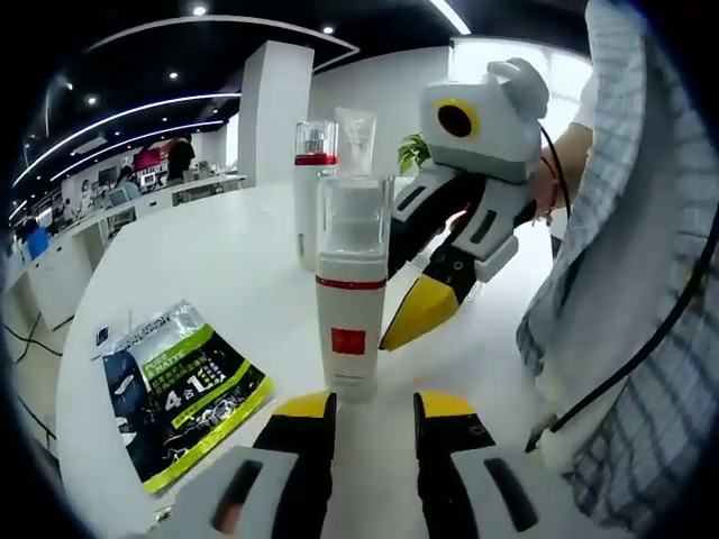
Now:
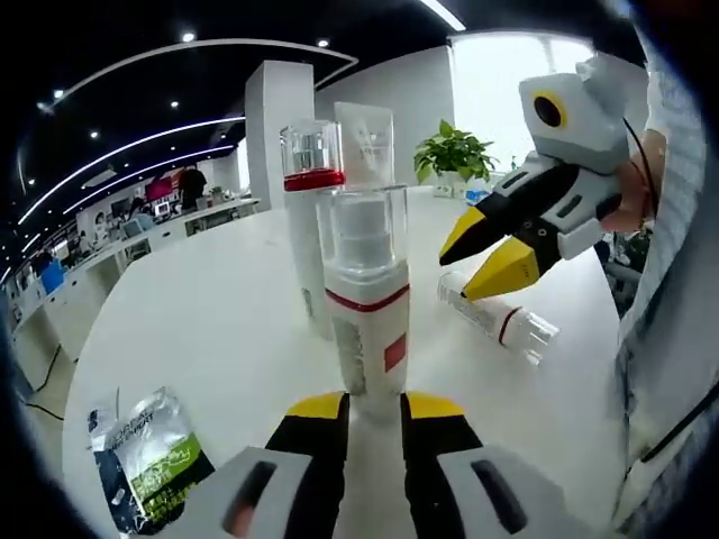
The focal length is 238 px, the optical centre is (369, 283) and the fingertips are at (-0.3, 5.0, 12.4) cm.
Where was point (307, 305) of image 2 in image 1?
[299, 248]
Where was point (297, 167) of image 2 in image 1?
[306, 150]
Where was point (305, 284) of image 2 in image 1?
[301, 231]
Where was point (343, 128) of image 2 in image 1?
[339, 126]
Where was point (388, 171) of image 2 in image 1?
[367, 161]
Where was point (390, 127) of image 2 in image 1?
[374, 127]
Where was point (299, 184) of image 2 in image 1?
[306, 162]
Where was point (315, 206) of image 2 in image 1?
[316, 182]
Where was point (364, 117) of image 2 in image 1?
[355, 118]
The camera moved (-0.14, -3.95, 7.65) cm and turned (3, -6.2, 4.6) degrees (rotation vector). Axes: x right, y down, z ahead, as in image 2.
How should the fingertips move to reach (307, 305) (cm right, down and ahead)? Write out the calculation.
Match in image 1: (299, 248)
Lens distortion: too large to triangulate
Depth by eye ≈ 19.1 cm
Right of the camera ≈ -5.1 cm
Down from the camera ≈ 1.9 cm
Offset = (right, down, depth) − fingertips = (-5.1, 1.9, 19.1) − (-0.3, 5.0, 12.4) = (-4.8, -3.1, 6.7) cm
Would closing now pinch that exact spot? no
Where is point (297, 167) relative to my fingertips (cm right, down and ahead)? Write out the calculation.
Match in image 1: (306, 150)
Lens distortion: too large to triangulate
Depth by eye ≈ 14.4 cm
Right of the camera ≈ -5.0 cm
Down from the camera ≈ -7.9 cm
Offset = (right, down, depth) − fingertips = (-5.0, -7.9, 14.4) − (-0.3, 5.0, 12.4) = (-4.7, -12.9, 2.0) cm
Would closing now pinch that exact spot? no
